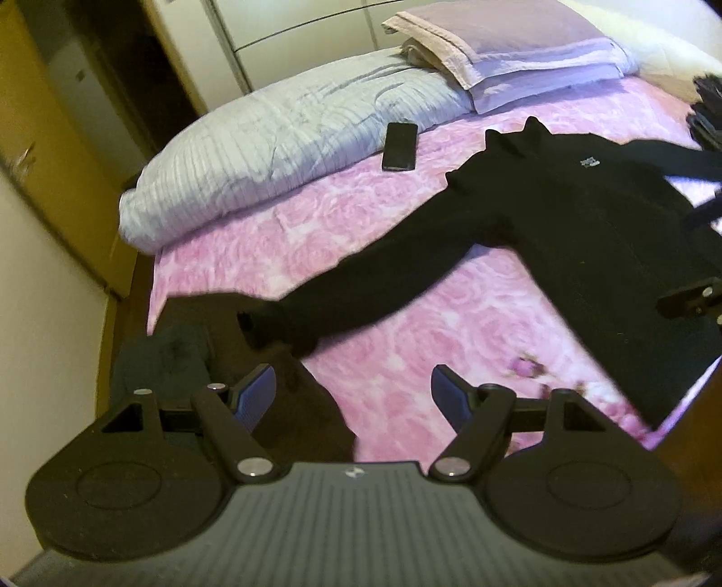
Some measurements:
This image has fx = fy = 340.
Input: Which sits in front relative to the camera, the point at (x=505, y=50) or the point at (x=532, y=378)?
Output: point at (x=532, y=378)
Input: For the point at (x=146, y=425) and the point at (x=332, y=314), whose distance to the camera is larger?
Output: point at (x=332, y=314)
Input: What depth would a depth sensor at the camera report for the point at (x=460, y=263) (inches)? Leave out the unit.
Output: 20.7
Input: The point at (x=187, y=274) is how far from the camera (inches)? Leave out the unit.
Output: 26.4
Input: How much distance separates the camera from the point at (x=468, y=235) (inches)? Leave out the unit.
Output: 20.2
